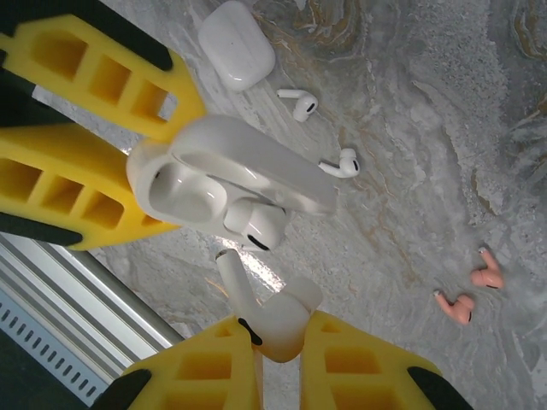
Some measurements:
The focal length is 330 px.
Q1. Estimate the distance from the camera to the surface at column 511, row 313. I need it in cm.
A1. Roughly 26.5 centimeters

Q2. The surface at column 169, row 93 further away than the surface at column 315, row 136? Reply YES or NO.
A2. NO

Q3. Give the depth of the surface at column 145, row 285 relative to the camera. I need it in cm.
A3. Roughly 31.4 centimeters

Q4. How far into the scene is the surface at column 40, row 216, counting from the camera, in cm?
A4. Roughly 9.4 centimeters

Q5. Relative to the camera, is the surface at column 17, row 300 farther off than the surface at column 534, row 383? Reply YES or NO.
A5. YES

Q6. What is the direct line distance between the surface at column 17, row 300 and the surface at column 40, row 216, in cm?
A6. Roughly 33.1 centimeters

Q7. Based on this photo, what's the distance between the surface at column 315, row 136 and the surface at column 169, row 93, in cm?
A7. Roughly 17.5 centimeters

